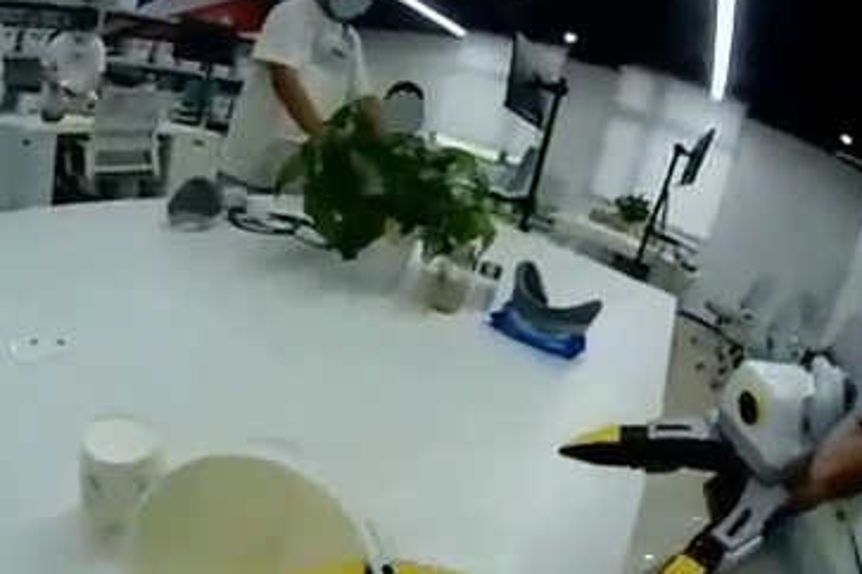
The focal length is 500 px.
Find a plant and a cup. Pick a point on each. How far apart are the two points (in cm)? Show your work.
Plant: at (374, 186), depth: about 77.6 cm
Cup: at (119, 447), depth: about 28.2 cm
Difference across the image: about 34.0 cm
Depth difference = 77.6 - 28.2 = 49.4 cm
Total distance = sqrt(difference across the image^2 + depth difference^2) = sqrt(34.0^2 + 49.4^2) = 60.0 cm
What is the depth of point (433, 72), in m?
5.78
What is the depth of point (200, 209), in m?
0.99
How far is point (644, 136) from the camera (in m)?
4.76
